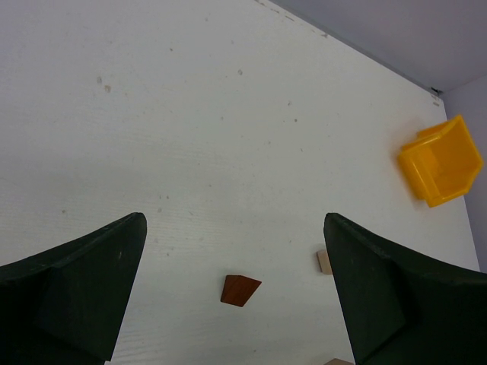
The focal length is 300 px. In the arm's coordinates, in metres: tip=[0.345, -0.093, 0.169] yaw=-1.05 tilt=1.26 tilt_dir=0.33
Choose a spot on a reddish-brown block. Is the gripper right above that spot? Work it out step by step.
Reddish-brown block: pixel (239, 288)
Where the gripper would land: (145, 265)
Offset right in the image ≈ 0.100 m
Offset up in the image ≈ -0.019 m
Image right, in the arm's axes = (cos(yaw), sin(yaw)) = (cos(-1.05), sin(-1.05)) = (0.498, -0.867)
Image up, in the arm's axes = (-sin(yaw), cos(yaw)) = (0.867, 0.498)
Move = offset right * image right + offset up * image up = 0.100 * (0.498, -0.867) + (-0.019) * (0.867, 0.498) = (0.033, -0.096) m
Target = tip + move = (0.345, -0.093) + (0.033, -0.096) = (0.378, -0.189) m
Distance to move = sqrt(0.033^2 + (-0.096)^2) = 0.102 m
Lined up (within 0.02 m)? 0.102 >= 0.02, so no
